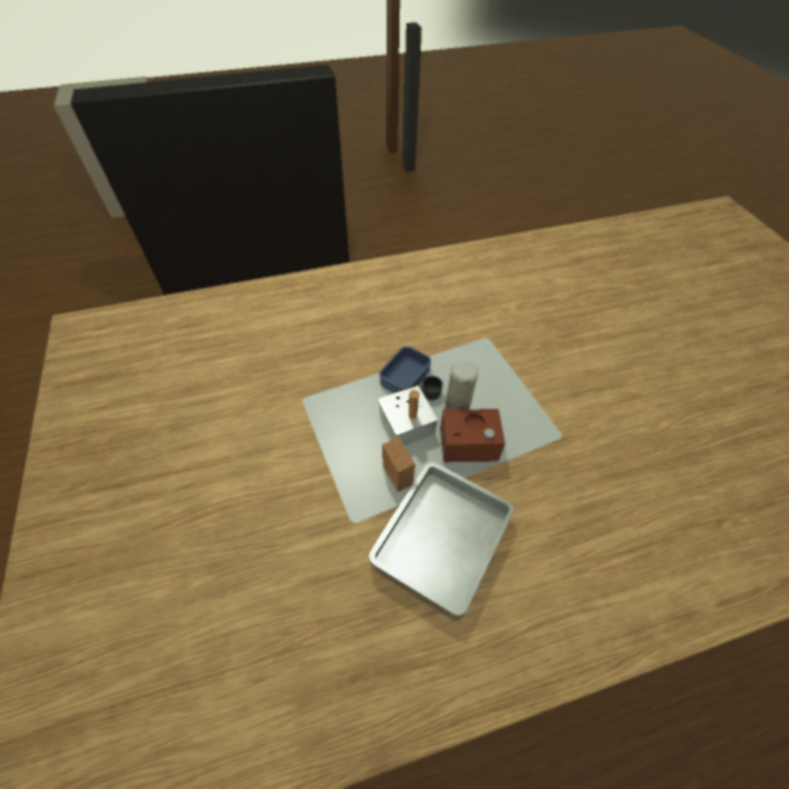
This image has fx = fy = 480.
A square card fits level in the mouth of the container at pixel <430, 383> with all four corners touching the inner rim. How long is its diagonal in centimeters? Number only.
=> 4
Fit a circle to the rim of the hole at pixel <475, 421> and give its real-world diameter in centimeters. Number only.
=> 4
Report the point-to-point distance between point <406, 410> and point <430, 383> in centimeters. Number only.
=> 13
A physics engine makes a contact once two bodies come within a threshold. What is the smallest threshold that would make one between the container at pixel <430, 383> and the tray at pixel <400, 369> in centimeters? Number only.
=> 1
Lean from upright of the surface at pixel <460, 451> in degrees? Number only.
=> 1
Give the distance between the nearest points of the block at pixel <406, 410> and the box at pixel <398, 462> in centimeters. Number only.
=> 2
